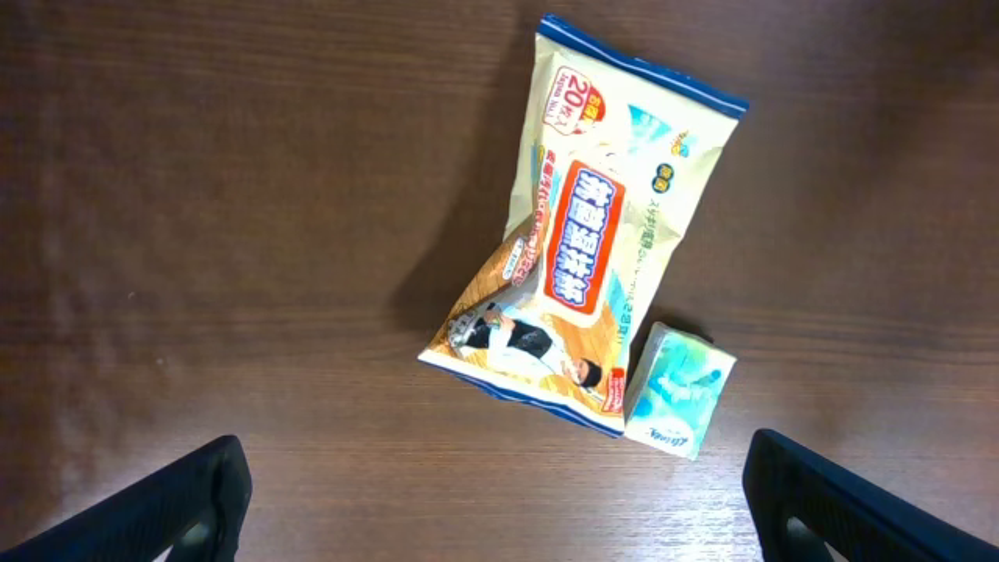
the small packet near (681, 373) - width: 55 mm
